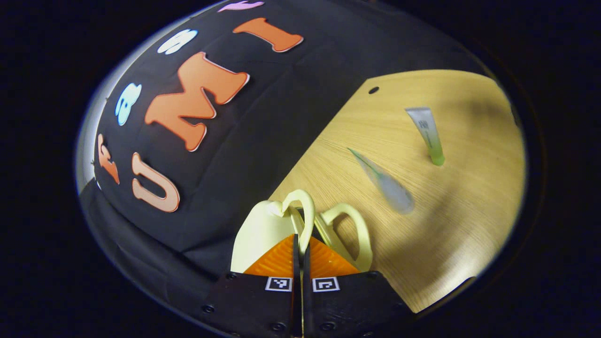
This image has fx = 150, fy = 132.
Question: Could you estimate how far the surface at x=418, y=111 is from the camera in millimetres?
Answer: 71

